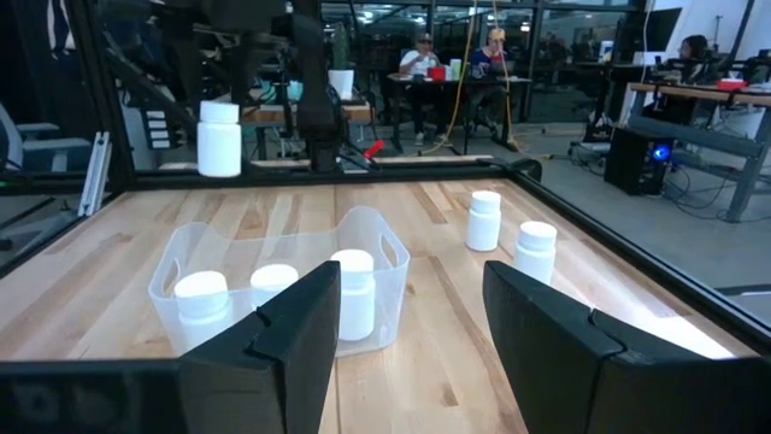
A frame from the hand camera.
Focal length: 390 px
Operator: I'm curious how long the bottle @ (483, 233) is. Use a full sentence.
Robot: The true length of the bottle @ (483, 233), not its pixel size, is 80 millimeters.
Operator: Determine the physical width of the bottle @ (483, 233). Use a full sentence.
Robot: The span of the bottle @ (483, 233) from edge to edge is 41 millimeters.
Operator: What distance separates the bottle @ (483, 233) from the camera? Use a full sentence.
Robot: Measured from the camera, the bottle @ (483, 233) is 500 millimeters away.
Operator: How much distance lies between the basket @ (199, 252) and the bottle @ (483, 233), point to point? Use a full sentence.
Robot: The distance from the basket @ (199, 252) to the bottle @ (483, 233) is 334 millimeters.
